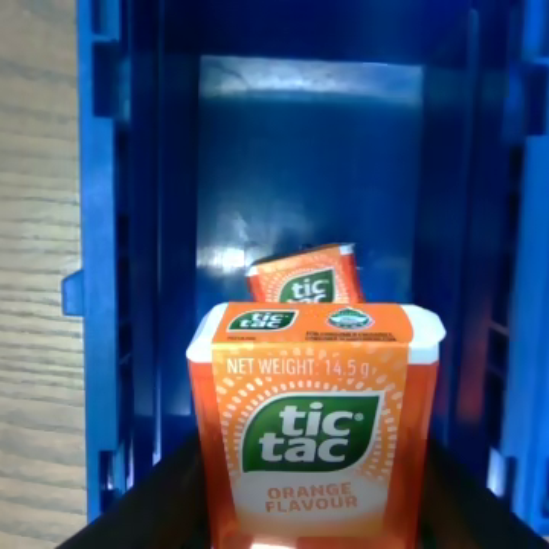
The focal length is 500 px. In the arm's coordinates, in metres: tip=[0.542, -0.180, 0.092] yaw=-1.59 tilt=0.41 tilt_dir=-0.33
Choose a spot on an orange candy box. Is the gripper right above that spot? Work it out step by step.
Orange candy box: at (317, 427)
Spot straight below the gripper: (304, 458)
Offset right in the image: about 0.001 m
Offset up in the image: about 0.014 m
Image right, in the arm's axes = (cos(yaw), sin(yaw)) = (cos(-1.59), sin(-1.59)) = (-0.019, -1.000)
Image up, in the arm's axes = (-sin(yaw), cos(yaw)) = (1.000, -0.019)
Move = offset right * image right + offset up * image up = 0.001 * (-0.019, -1.000) + 0.014 * (1.000, -0.019) = (0.014, -0.001) m
New position = tip + move = (0.542, -0.180) + (0.014, -0.001) = (0.556, -0.181) m
Length of the move = sqrt(0.014^2 + (-0.001)^2) = 0.014 m
Lined up (within 0.02 m)? 0.014 < 0.02, so yes
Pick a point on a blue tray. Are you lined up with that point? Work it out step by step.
Blue tray: at (124, 229)
Spot straight below the gripper: (304, 458)
Offset right in the image: about -0.036 m
Offset up in the image: about 0.044 m
Image right, in the arm's axes = (cos(yaw), sin(yaw)) = (cos(-1.59), sin(-1.59)) = (-0.019, -1.000)
Image up, in the arm's axes = (-sin(yaw), cos(yaw)) = (1.000, -0.019)
Move = offset right * image right + offset up * image up = -0.036 * (-0.019, -1.000) + 0.044 * (1.000, -0.019) = (0.045, 0.035) m
New position = tip + move = (0.542, -0.180) + (0.045, 0.035) = (0.587, -0.145) m
Length of the move = sqrt(0.045^2 + 0.035^2) = 0.057 m
Lined up (within 0.02 m)? 0.057 >= 0.02, so no
